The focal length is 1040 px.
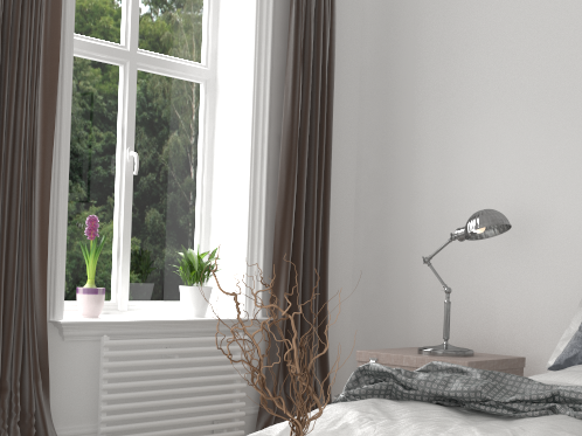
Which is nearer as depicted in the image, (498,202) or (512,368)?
(512,368)

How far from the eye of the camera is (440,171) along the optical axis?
18.4 feet

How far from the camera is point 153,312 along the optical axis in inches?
209

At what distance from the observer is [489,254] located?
17.6ft

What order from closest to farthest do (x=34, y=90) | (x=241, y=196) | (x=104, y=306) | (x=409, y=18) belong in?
(x=34, y=90), (x=104, y=306), (x=241, y=196), (x=409, y=18)

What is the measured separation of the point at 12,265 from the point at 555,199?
8.58 ft

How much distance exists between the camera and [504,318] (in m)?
5.28

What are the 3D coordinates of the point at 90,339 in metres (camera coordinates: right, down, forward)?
(-0.89, 0.54, 4.61)

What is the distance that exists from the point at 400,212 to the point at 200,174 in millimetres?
1127

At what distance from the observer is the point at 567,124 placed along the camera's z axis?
5.11 meters

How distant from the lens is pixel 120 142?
519cm

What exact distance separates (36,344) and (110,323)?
41 centimetres

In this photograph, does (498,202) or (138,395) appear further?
(498,202)

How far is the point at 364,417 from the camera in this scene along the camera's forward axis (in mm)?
3054

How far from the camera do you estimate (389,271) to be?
5.80 m

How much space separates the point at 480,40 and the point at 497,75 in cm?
22

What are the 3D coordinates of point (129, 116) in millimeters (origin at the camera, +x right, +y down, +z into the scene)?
(-799, -501, 5212)

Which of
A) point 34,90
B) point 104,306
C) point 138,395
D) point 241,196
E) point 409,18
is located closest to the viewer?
point 34,90

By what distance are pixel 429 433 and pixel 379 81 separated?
11.0 feet

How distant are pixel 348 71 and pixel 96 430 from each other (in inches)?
99.7

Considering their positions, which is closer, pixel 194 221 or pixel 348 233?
pixel 194 221

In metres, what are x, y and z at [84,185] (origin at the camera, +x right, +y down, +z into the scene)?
(-0.99, -0.15, 5.05)

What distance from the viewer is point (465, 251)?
17.9 feet
